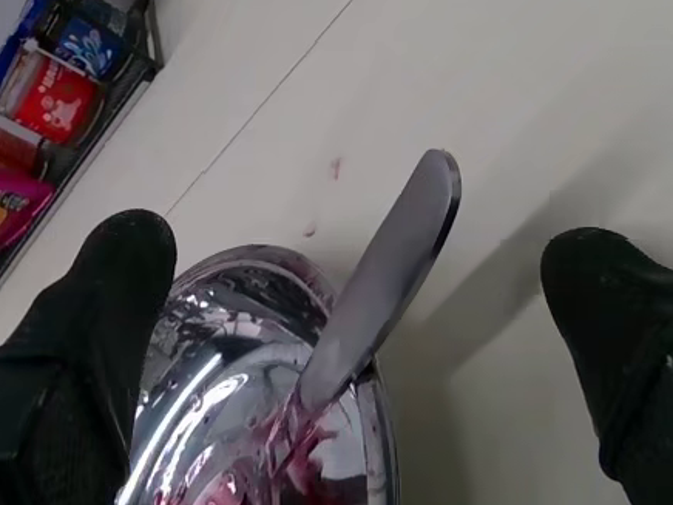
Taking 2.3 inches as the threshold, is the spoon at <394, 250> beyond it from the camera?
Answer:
Yes
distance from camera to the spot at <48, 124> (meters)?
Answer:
0.451 meters
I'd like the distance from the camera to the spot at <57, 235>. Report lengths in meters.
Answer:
0.406 meters
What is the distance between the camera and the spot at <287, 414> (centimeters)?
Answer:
14.4 centimeters
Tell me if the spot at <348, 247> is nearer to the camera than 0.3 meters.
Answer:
Yes
